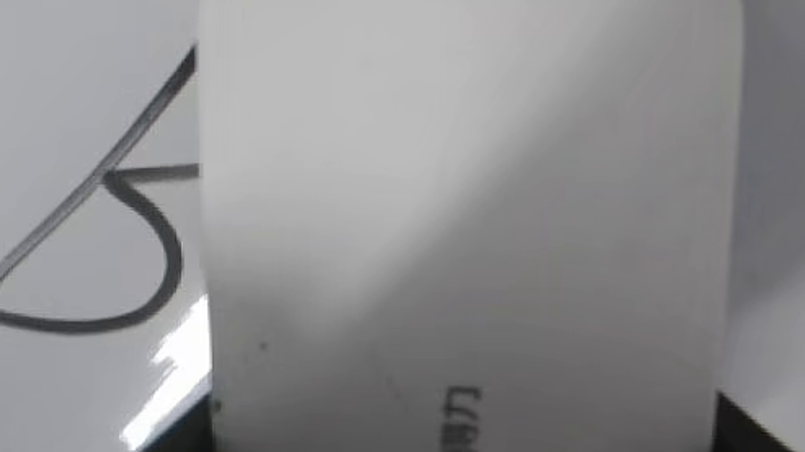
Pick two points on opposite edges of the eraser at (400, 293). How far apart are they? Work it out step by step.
Physical size ≈ 6.1 cm
Endpoints: (209, 293), (725, 293)
Size in pixels = 725 - 209 = 516 px
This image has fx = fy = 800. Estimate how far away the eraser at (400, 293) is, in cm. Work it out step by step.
Depth = focal length × physical size / size in pixels = 800 × 6.1 / 516 = 9.5 cm
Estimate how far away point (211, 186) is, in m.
0.092
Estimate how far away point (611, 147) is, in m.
0.091
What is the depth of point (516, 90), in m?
0.090
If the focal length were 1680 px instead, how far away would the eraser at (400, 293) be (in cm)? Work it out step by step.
Depth = focal length × physical size / size in pixels = 1680 × 6.1 / 516 = 19.9 cm
